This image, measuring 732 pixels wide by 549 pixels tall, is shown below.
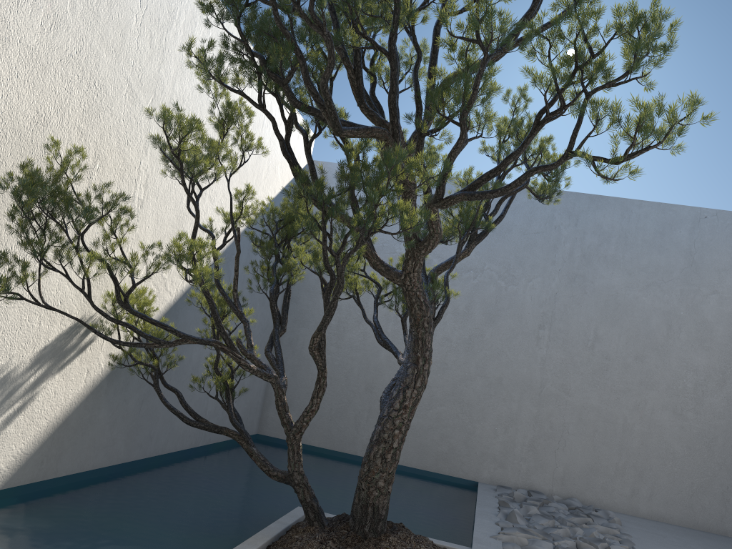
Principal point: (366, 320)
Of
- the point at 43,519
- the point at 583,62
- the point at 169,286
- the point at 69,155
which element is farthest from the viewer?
the point at 169,286

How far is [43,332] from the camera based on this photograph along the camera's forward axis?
3.00m

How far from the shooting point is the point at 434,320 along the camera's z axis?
3180mm

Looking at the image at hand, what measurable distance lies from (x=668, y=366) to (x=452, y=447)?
2.00 m

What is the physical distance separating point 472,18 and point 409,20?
1.77 feet

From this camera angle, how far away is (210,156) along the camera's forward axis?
3005mm

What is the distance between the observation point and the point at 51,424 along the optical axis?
3.17 metres

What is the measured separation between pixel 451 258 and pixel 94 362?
2007 millimetres

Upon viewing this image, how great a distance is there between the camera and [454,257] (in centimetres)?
332

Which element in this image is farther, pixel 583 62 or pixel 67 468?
pixel 67 468

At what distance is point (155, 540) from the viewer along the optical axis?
2765 mm

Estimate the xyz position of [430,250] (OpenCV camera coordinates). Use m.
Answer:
(0.30, -0.32, 2.90)

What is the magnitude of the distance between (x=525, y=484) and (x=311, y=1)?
15.3 feet

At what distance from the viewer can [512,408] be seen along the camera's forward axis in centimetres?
571

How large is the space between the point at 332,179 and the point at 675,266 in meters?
3.26

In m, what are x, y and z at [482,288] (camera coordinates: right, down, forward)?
(1.08, -0.30, 5.86)

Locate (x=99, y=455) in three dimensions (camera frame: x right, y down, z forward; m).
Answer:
(-1.53, 0.78, 3.62)

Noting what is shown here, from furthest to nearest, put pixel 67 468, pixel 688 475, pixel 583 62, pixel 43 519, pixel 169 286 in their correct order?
pixel 688 475, pixel 169 286, pixel 67 468, pixel 43 519, pixel 583 62

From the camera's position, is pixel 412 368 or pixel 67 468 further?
pixel 67 468

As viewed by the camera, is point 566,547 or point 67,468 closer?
point 67,468

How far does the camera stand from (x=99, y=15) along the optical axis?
9.89ft

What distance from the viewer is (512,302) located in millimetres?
5802

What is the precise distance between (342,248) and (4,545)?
1729 millimetres
